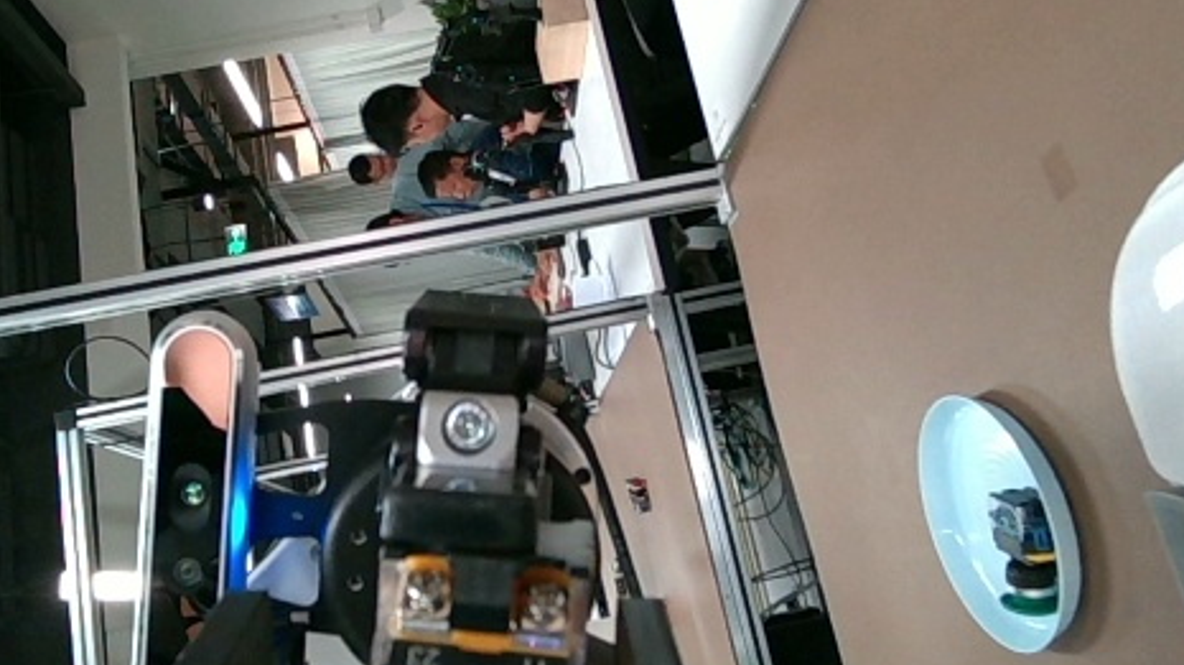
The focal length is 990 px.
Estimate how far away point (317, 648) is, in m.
0.310
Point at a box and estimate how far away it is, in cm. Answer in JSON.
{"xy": [563, 31], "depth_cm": 225.1}
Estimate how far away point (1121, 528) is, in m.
0.593
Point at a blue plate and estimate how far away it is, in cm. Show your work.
Position in the image: (976, 452)
Opposite edges: (950, 398), (1049, 644)
Size in the image = √((1049 - 950)² + (644 - 398)²) = 265 px
True size ≈ 18.4 cm
Distance from the camera = focal length × true size / size in the image = 990 × 18.4 / 265 = 68.7 cm
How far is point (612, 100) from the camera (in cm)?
219.5
